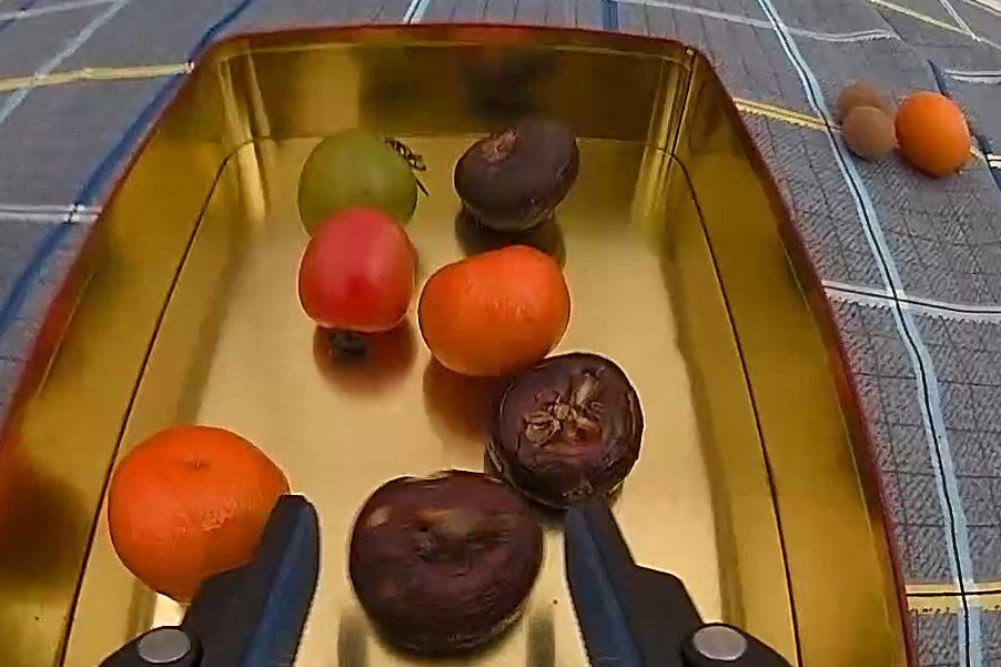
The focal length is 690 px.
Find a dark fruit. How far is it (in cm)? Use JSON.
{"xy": [445, 559], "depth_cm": 13.1}
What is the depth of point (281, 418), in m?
0.18
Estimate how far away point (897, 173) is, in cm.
25.5
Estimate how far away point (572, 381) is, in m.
0.16
